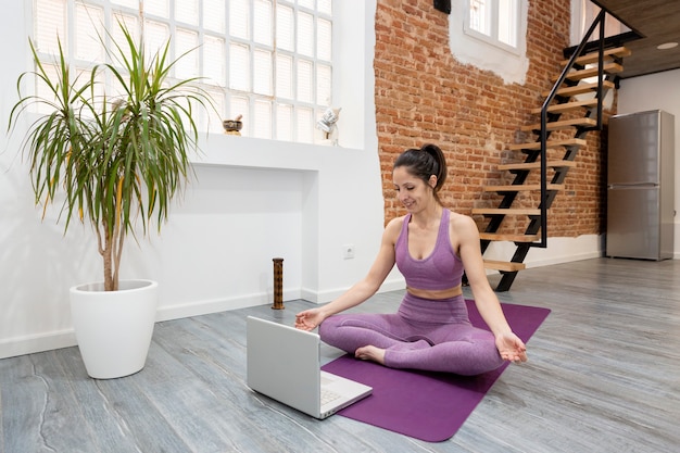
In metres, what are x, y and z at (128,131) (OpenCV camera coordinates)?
(-0.91, -0.41, 2.03)

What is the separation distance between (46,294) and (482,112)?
414cm

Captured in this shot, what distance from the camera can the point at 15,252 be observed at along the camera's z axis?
2.34 m

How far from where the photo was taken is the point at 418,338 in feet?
7.06

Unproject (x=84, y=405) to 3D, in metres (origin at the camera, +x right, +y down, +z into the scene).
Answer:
(-0.93, 0.65, 1.72)

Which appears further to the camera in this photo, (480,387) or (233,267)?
(233,267)

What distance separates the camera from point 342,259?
368 cm

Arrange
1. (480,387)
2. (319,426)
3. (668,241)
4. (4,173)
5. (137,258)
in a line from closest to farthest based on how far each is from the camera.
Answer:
1. (319,426)
2. (480,387)
3. (4,173)
4. (137,258)
5. (668,241)

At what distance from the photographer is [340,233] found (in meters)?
3.65

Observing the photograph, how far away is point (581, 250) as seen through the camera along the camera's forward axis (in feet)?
21.0

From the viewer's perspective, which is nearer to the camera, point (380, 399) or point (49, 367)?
point (380, 399)

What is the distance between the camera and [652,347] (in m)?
2.44

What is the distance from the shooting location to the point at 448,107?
4473 mm

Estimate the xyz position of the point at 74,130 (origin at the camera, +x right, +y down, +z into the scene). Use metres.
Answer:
(-1.13, -0.41, 2.02)

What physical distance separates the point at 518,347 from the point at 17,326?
2333 mm

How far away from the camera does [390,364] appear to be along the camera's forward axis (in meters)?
2.02

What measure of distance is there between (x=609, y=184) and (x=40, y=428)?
6.97m

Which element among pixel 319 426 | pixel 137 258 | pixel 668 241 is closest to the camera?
pixel 319 426

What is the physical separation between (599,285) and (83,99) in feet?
14.1

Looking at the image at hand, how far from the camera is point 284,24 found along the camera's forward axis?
360 centimetres

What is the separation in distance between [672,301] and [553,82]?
3.18 metres

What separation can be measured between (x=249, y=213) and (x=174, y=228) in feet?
1.80

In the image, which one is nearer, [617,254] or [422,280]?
[422,280]
